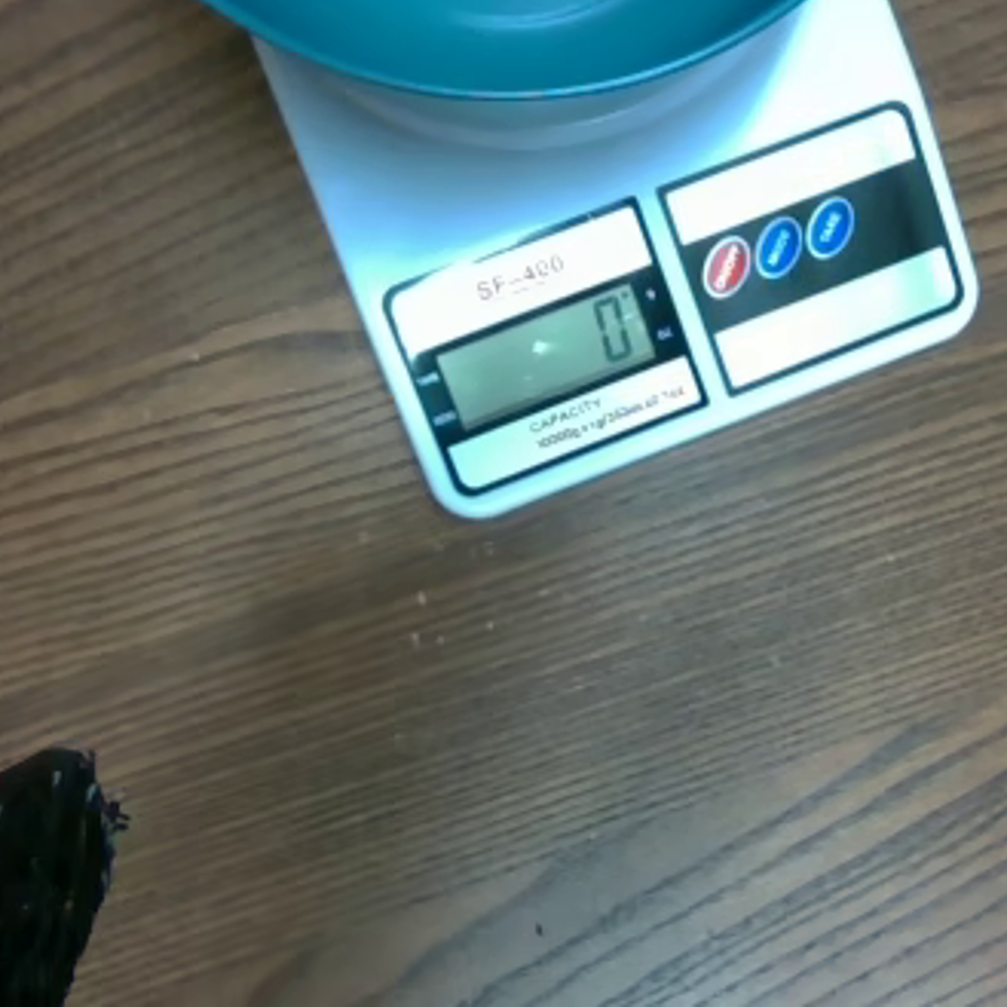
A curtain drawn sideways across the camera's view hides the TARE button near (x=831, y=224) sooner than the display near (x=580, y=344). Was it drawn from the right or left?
right
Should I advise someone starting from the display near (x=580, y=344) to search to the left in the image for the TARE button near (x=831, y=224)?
no
